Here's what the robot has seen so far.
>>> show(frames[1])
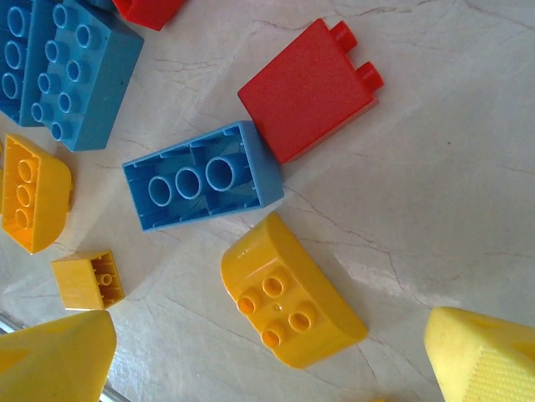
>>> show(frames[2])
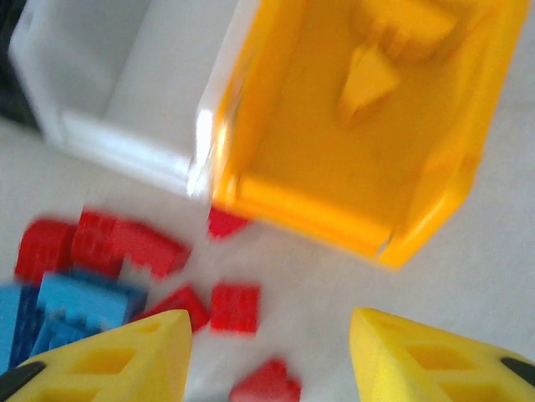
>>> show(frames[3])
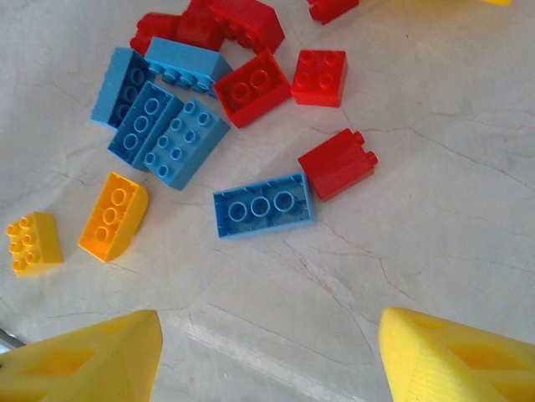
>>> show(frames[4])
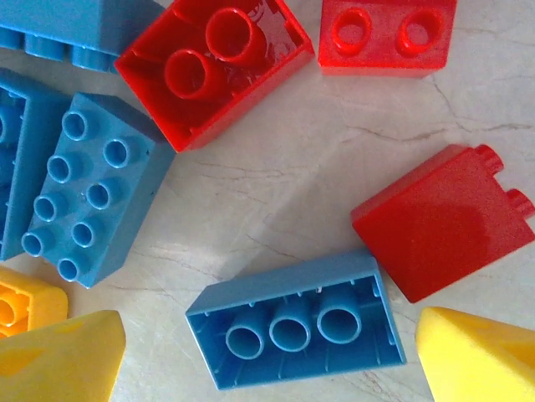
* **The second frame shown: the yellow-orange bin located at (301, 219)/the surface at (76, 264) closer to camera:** yellow-orange bin located at (301, 219)
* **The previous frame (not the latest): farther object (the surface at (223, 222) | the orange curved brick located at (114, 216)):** orange curved brick located at (114, 216)
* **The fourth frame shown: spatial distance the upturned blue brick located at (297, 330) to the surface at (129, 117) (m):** 0.09
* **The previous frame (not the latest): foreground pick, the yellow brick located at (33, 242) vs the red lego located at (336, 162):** red lego
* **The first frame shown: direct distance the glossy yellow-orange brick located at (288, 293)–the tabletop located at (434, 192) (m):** 0.06
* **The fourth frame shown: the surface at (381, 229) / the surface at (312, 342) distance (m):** 0.05
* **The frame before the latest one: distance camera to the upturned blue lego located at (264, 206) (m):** 0.22
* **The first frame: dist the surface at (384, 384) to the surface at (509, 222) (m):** 0.08
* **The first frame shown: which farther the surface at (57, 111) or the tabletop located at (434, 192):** surface at (57, 111)
